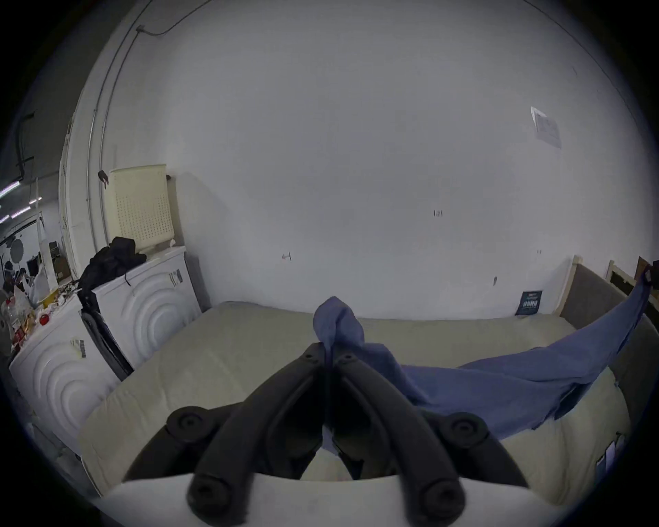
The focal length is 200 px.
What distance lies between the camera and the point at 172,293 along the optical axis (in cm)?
79.0

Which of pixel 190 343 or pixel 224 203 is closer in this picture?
pixel 190 343

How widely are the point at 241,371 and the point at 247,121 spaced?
101.2cm

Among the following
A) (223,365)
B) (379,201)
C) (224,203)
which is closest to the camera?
(223,365)

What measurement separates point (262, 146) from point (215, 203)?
1.259 ft

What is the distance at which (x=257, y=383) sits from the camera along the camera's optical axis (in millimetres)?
502

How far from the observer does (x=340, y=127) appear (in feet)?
2.04

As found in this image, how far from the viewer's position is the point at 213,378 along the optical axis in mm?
493

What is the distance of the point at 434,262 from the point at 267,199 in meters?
0.75

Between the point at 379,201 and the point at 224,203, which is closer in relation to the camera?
the point at 379,201

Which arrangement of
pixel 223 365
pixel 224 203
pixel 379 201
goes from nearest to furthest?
pixel 223 365 < pixel 379 201 < pixel 224 203

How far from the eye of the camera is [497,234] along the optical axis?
2.035 ft

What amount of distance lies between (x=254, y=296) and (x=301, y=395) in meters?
1.01

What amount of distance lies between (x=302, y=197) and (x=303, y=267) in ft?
1.00

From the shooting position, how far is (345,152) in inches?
25.90

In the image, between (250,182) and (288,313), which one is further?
(288,313)

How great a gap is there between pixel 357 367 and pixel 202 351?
786 millimetres

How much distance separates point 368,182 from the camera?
681 mm

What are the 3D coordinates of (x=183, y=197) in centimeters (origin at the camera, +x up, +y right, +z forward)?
(39.4, -86.0, 89.1)

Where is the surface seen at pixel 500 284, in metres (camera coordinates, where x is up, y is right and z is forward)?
(-0.095, 0.801, 0.678)

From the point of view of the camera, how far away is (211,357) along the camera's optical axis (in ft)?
1.92

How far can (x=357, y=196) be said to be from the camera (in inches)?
27.88

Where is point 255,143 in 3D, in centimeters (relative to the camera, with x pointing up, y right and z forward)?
(52.9, -32.4, 71.1)
